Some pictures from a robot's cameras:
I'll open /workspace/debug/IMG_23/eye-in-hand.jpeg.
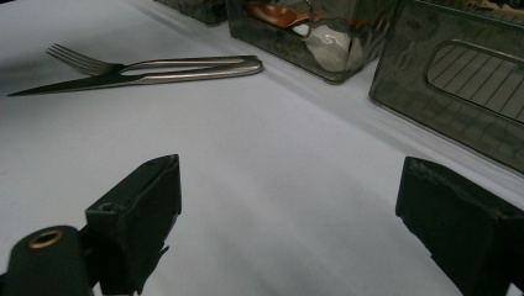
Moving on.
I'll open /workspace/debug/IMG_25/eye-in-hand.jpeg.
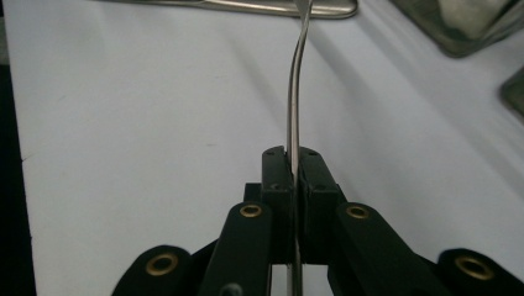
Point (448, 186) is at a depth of 13 centimeters.
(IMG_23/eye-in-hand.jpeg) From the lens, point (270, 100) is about 22 centimeters away.
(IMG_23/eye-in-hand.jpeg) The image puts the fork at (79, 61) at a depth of 28 centimeters.
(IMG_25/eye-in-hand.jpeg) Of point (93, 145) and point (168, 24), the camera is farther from point (168, 24).
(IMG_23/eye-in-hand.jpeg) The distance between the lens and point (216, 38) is 30 centimeters.
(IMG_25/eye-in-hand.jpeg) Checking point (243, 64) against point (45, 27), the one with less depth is point (243, 64).
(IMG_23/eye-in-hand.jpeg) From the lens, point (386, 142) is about 18 centimeters away.
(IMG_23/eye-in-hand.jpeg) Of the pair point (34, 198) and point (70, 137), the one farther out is point (70, 137).
